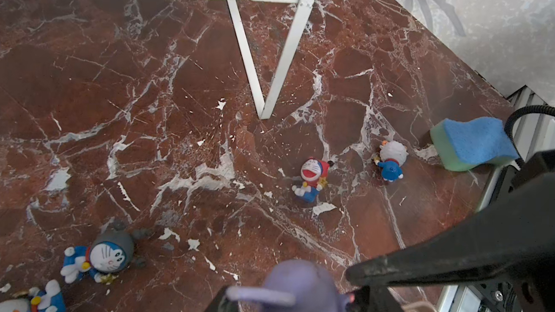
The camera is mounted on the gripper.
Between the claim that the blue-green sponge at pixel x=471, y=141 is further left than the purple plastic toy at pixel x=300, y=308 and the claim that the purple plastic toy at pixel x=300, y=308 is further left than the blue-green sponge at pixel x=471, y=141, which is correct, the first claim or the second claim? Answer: the second claim
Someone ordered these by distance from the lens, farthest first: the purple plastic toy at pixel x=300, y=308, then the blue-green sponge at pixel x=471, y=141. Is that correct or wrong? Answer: wrong
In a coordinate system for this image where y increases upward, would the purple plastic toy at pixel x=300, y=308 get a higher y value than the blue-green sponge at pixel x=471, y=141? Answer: no
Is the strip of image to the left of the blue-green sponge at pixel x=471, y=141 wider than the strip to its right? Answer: yes
